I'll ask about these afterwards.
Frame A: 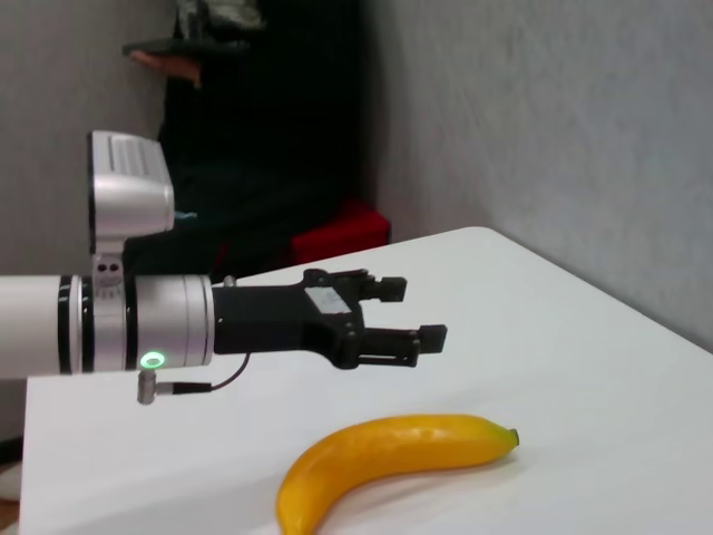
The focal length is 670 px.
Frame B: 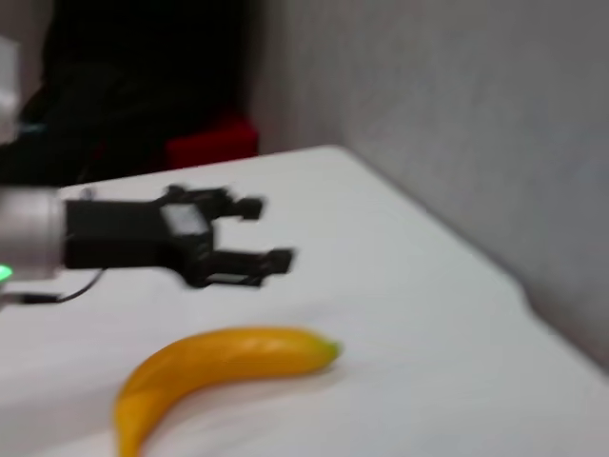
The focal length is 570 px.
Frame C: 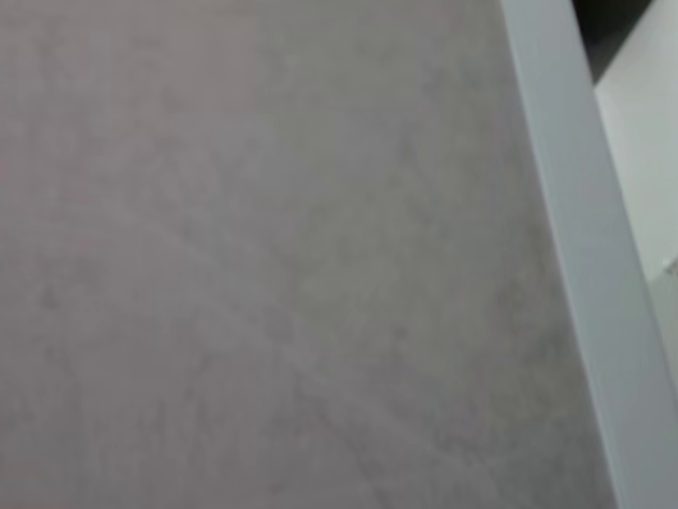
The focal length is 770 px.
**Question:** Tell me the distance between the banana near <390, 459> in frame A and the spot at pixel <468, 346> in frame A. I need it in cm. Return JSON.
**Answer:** {"estimate_cm": 20.0}

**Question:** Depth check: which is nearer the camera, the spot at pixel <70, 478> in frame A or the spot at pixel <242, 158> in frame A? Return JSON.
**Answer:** {"estimate": "spot at pixel <70, 478> in frame A"}

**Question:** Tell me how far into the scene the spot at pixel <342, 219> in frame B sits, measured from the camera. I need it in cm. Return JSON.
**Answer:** {"estimate_cm": 73.1}

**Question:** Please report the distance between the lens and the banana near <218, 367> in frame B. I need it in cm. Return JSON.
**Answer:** {"estimate_cm": 48.3}

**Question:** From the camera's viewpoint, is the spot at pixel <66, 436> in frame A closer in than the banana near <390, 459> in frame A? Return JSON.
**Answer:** {"estimate": false}

